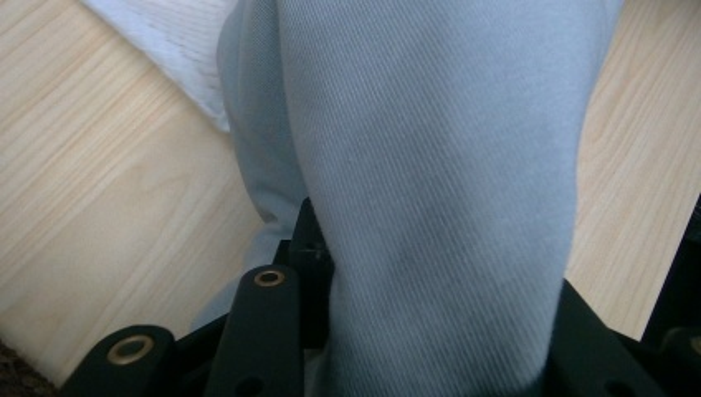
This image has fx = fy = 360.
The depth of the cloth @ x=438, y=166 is 6.4 centimetres.
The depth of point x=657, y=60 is 22.4 centimetres.
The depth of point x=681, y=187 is 20.6 centimetres.
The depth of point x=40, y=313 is 15.7 centimetres.
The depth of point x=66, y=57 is 18.3 centimetres.
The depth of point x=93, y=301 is 16.0 centimetres.
